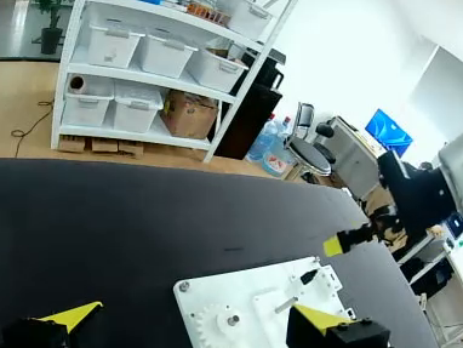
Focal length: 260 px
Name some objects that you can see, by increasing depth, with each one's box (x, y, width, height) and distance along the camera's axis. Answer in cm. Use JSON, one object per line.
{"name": "white plastic bin", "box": [87, 19, 57, 49], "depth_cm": 99.9}
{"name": "white storage shelf", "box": [68, 45, 167, 58], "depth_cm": 101.0}
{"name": "white plastic bin", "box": [139, 29, 59, 49], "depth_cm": 115.2}
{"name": "white plastic bin", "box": [63, 76, 51, 50], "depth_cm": 123.9}
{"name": "white plastic bin", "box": [188, 49, 60, 43], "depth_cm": 131.9}
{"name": "cardboard box", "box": [58, 136, 28, 17], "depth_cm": 133.0}
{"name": "white plastic bin", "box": [114, 81, 50, 51], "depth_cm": 133.6}
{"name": "cardboard box", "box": [91, 137, 27, 16], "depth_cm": 144.5}
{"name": "cardboard box", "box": [161, 90, 57, 49], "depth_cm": 153.2}
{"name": "cardboard box", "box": [118, 141, 26, 17], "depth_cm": 154.6}
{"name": "white storage shelf", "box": [61, 105, 150, 45], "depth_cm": 156.3}
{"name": "large water bottle", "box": [246, 114, 33, 47], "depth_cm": 186.6}
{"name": "large water bottle", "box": [262, 116, 31, 61], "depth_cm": 187.1}
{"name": "blue monitor screen", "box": [366, 109, 47, 47], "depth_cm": 229.9}

